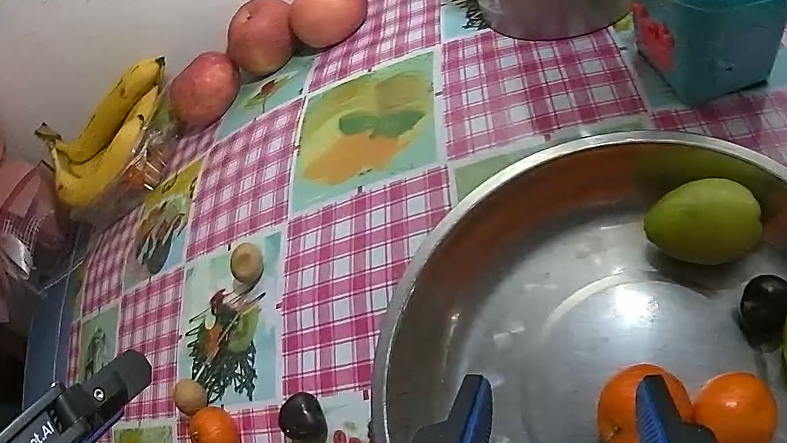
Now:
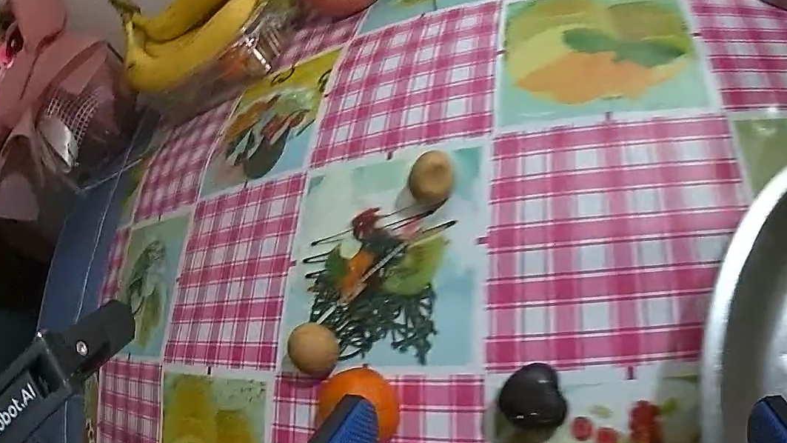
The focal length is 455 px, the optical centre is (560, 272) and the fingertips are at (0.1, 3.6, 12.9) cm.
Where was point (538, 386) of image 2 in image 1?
[300, 409]
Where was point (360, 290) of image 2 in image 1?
[216, 351]
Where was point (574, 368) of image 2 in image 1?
[331, 394]
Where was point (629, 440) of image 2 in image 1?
out of view
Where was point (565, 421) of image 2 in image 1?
[328, 434]
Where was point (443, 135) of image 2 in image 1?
[259, 225]
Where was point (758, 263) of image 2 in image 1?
[426, 296]
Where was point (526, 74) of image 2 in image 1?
[309, 164]
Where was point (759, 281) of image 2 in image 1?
[436, 311]
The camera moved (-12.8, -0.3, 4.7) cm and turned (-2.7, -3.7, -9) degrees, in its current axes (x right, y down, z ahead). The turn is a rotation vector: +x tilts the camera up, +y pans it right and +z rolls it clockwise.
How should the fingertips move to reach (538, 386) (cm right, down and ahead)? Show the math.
Match in image 1: (300, 409)
Lens distortion: too large to triangulate
Depth ~ 17.1 cm
Right of the camera = (x - centre x) * depth / focal length = (538 - 560) * 17.1 / 455 = -0.8 cm
Down from the camera = (y - centre y) * depth / focal length = (386 - 272) * 17.1 / 455 = 4.3 cm
Offset = (right, down, depth) - fingertips = (-0.8, 4.3, 17.1) - (0.1, 3.6, 12.9) = (-0.9, 0.7, 4.2) cm
Between the fingers? no
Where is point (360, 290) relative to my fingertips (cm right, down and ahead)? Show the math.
Match in image 1: (216, 351)
Lens distortion: too large to triangulate
Depth ~ 22.2 cm
Right of the camera ~ -10.5 cm
Down from the camera ~ 0.9 cm
Offset = (right, down, depth) - fingertips = (-10.5, 0.9, 22.2) - (0.1, 3.6, 12.9) = (-10.6, -2.7, 9.3) cm
Between the fingers? no
